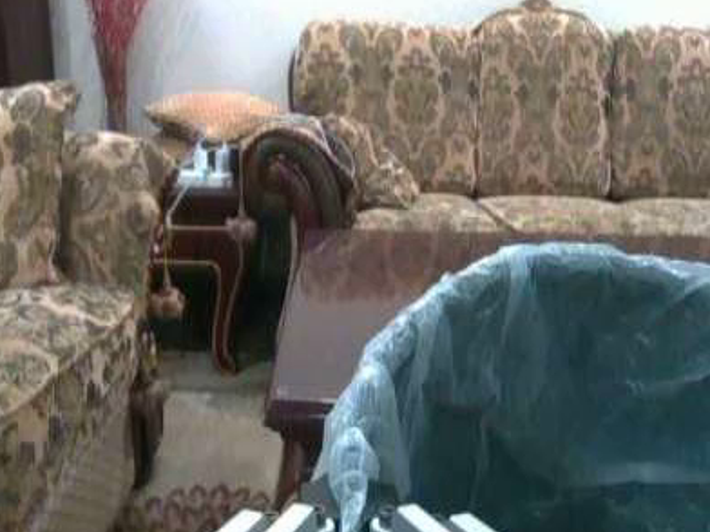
Operator: Looking at this photo, is the spot at pixel 484,180 or the spot at pixel 87,518 farther from where the picture was taken?
Robot: the spot at pixel 484,180
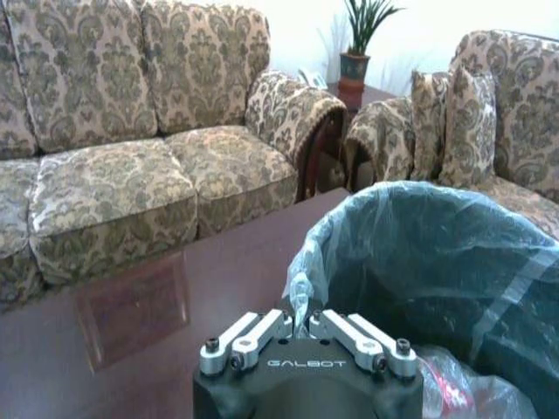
Operator: Looking at this photo, is the spot at pixel 445,127 or the spot at pixel 47,373 farther from where the picture was taken?
Robot: the spot at pixel 445,127
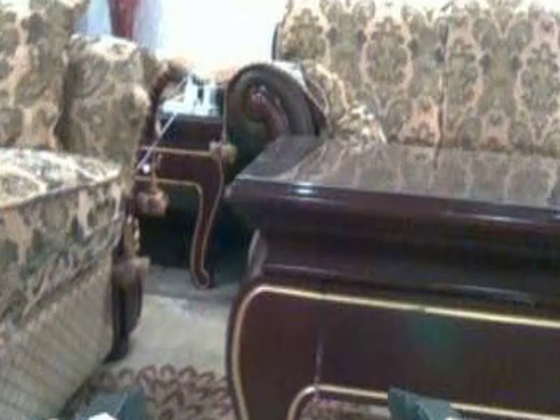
Operator: Looking at this photo, is the spot at pixel 386,332 or the spot at pixel 227,146 farther from where the picture was taken?
Robot: the spot at pixel 227,146
